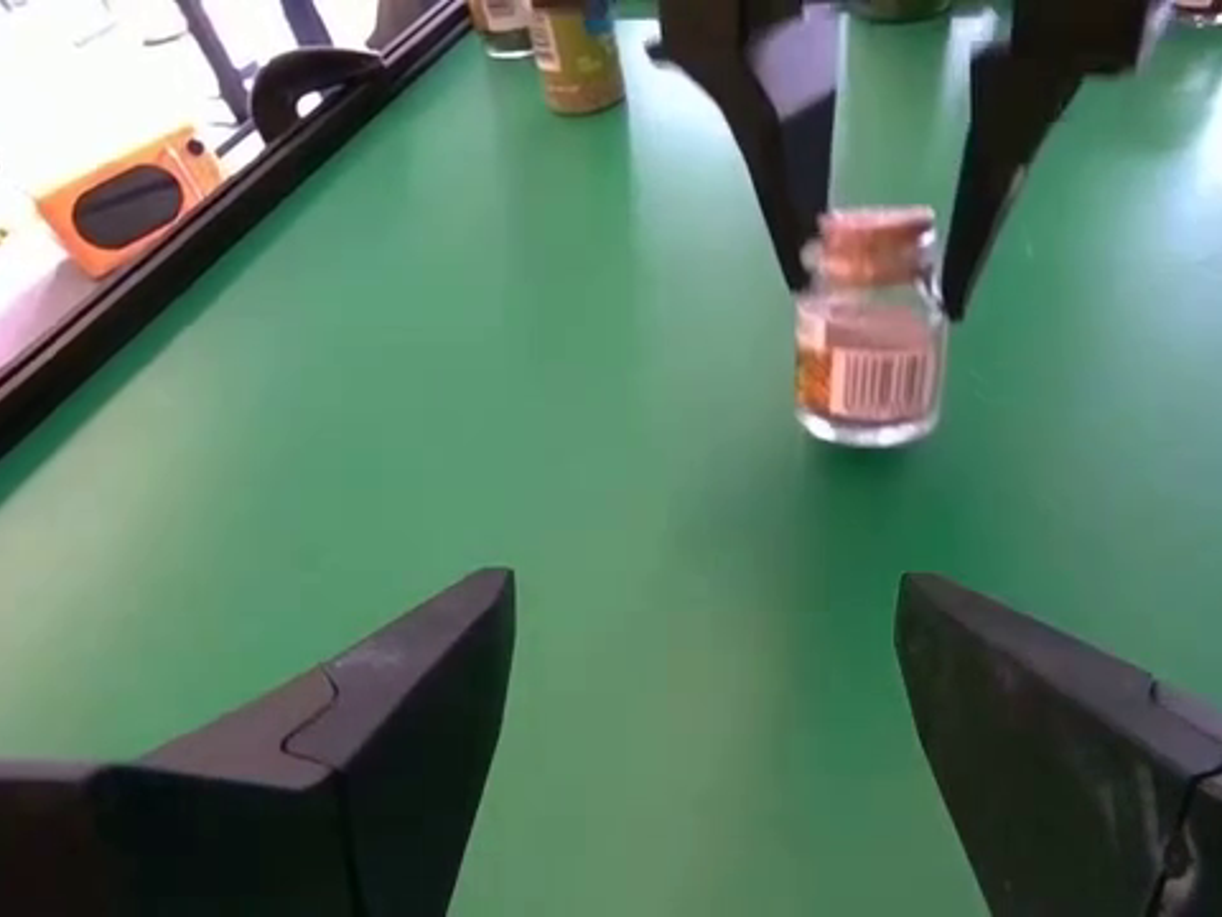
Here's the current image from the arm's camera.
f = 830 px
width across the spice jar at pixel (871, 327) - 4 centimetres
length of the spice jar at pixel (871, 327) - 6 centimetres
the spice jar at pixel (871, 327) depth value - 21 centimetres
